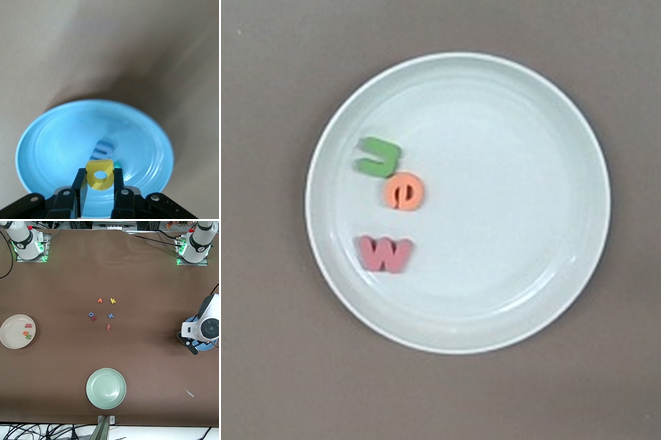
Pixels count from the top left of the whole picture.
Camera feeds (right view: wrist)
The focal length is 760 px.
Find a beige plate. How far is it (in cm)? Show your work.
Pixel: (503, 271)
Endpoints: (306, 204), (611, 204)
Size in the image = 611 - 306 = 305 px
True size ≈ 20.0 cm
Distance = focal length × true size / size in the image = 760 × 20.0 / 305 = 49.8 cm
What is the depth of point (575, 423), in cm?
56.7
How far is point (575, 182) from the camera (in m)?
0.500
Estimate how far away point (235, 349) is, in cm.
55.9
